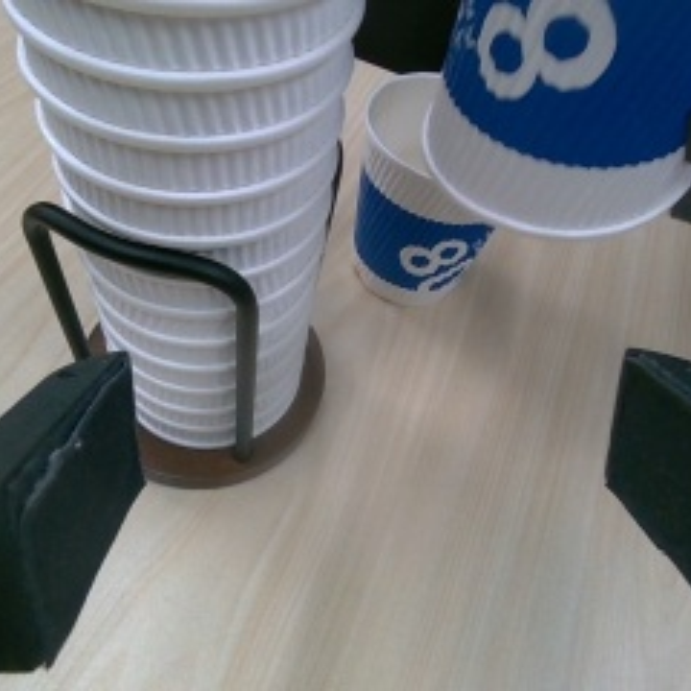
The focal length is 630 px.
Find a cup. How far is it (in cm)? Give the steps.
Pixel: (421, 237)
Opposite edges: (423, 73), (423, 303)
Size in pixels = 303 - 73 = 230 px
Actual size ~ 10.9 cm
Distance = focal length * actual size / size in pixels = 630 * 10.9 / 230 = 29.9 cm
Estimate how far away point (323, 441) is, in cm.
27.7
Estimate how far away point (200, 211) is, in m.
0.148
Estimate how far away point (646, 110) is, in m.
0.139
